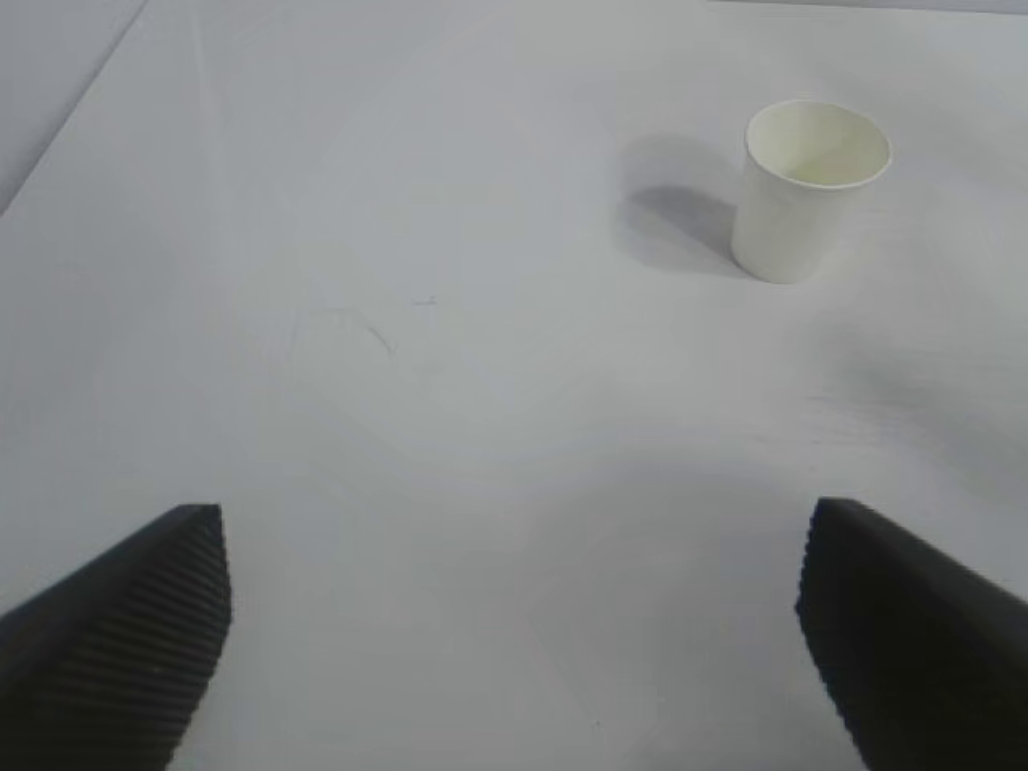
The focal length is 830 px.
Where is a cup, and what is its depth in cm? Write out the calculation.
Position in the image: (815, 153)
Edge pixels: (747, 154), (845, 219)
Size in pixels = √((845 - 747)² + (219 - 154)²) = 118 px
Actual size ≈ 6.3 cm
Depth = focal length × actual size / size in pixels = 830 × 6.3 / 118 = 44.3 cm
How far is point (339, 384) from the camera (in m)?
0.445
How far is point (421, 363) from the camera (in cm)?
45.4
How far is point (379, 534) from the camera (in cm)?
39.3
